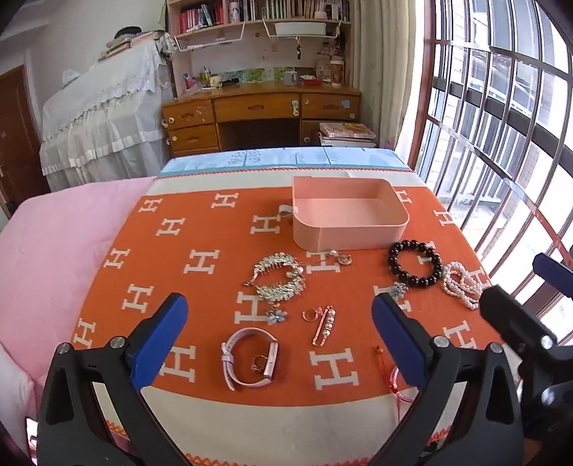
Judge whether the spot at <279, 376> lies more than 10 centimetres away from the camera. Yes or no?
yes

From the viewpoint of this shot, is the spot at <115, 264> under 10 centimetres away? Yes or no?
no

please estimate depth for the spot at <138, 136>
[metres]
1.081 metres

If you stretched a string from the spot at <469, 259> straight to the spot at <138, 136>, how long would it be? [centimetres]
159.1 centimetres

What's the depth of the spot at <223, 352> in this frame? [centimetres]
20.0 centimetres

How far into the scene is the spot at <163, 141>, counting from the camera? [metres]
1.253 metres

